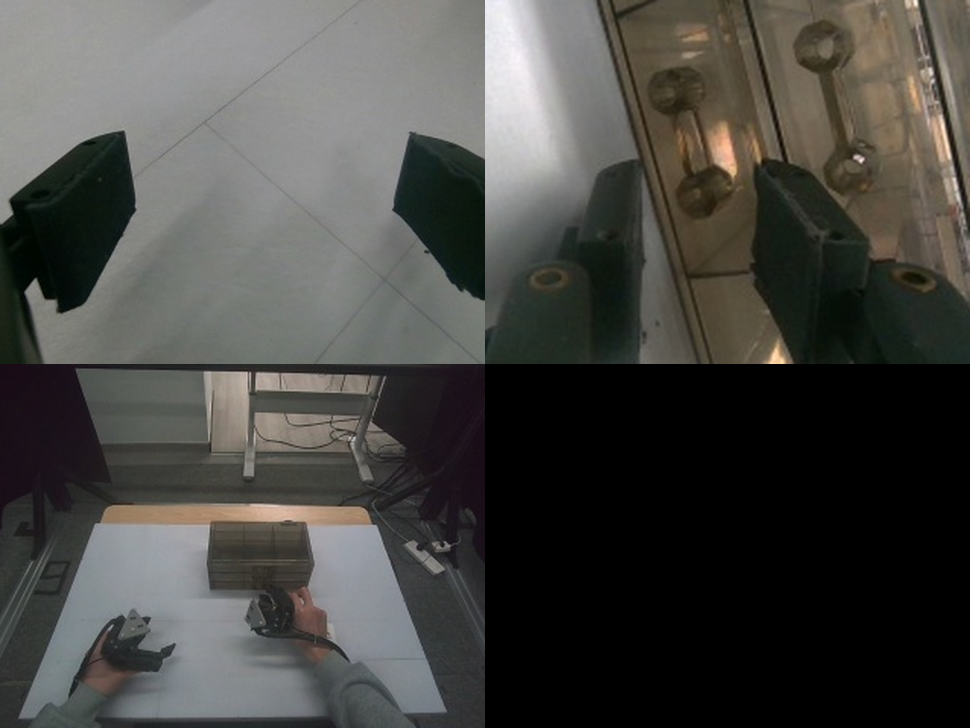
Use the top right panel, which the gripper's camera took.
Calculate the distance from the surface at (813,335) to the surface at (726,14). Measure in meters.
Around 0.06 meters.

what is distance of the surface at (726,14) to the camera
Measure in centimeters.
Close to 9 centimeters.

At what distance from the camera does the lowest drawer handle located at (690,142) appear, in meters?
It's 0.10 meters away.

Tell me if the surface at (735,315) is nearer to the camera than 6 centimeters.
No

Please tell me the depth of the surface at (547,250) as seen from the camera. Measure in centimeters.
Around 9 centimeters.

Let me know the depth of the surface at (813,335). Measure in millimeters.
Looks like 76 millimeters.

